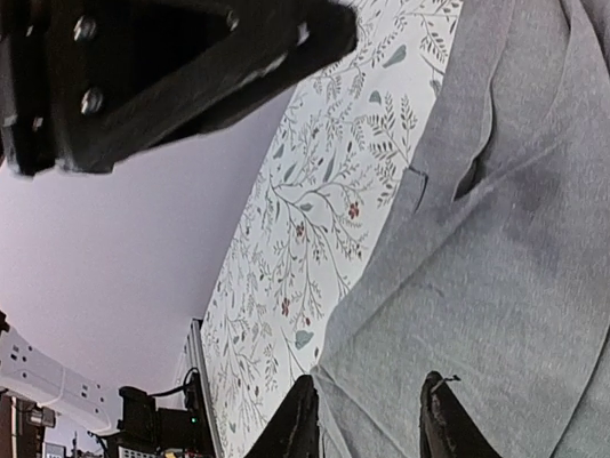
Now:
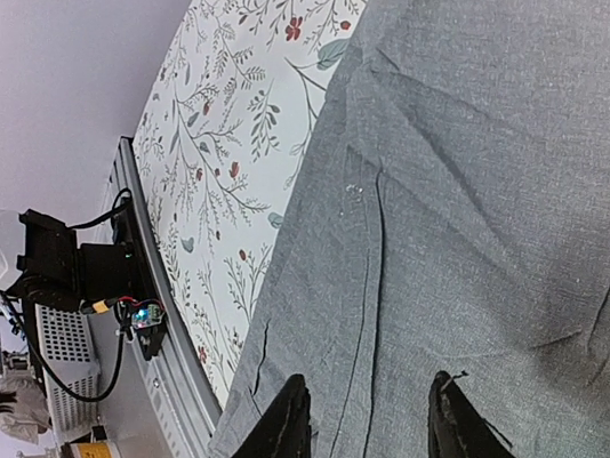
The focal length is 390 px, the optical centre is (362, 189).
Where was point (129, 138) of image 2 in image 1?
[199, 322]
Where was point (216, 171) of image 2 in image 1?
[248, 387]
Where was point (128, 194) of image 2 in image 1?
[197, 371]
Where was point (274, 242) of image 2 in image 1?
hidden
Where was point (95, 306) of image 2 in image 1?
[167, 456]
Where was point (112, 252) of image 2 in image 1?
[182, 417]
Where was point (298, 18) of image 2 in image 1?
[287, 300]
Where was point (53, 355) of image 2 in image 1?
out of view
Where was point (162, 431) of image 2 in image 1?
out of view
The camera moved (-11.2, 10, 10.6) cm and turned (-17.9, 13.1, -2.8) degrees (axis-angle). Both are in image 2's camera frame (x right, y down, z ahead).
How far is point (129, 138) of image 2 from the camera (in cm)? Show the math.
In image 1: (199, 322)
Lens distortion: too large to triangulate
Depth ≈ 49.9 cm
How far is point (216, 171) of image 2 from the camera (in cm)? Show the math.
In image 1: (248, 387)
Lens distortion: too large to triangulate
Depth ≈ 27.9 cm
